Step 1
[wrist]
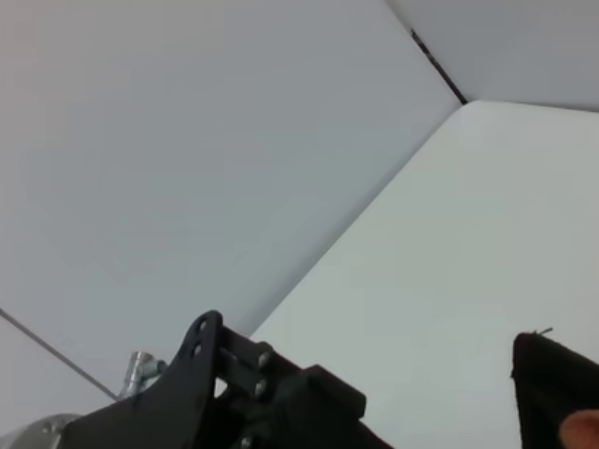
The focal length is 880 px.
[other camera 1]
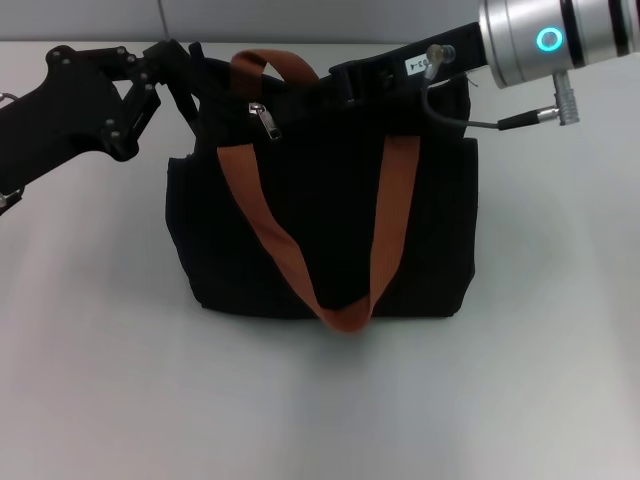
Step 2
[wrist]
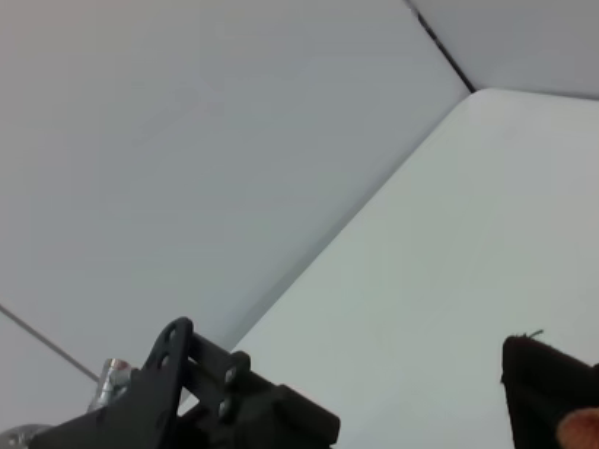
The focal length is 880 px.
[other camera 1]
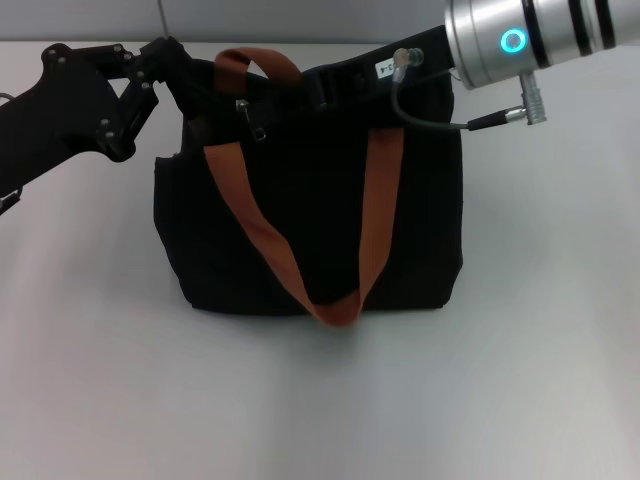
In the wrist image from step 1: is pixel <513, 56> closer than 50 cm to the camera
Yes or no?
No.
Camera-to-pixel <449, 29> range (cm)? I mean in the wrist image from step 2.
Approx. 72.5 cm.
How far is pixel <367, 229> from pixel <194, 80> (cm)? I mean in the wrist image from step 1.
Approx. 18.8 cm.
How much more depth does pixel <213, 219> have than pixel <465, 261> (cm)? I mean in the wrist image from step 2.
Approx. 11.7 cm.
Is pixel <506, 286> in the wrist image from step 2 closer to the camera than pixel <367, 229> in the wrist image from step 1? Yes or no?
Yes.
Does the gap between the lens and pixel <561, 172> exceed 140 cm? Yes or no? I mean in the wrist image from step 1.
No.
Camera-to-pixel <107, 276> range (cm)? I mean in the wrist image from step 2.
Approx. 69.7 cm.
